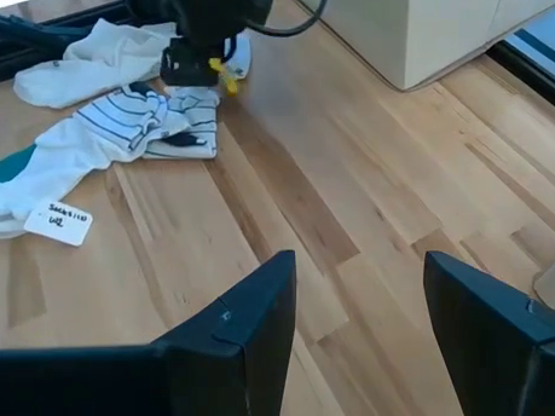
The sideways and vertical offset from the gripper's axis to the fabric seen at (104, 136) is 26.6 centimetres to the left and 3.1 centimetres down.
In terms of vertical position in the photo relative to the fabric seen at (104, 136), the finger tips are further down.
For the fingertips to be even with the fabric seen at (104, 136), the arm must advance 33.6 centimetres.
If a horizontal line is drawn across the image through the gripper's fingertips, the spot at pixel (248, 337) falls below it.
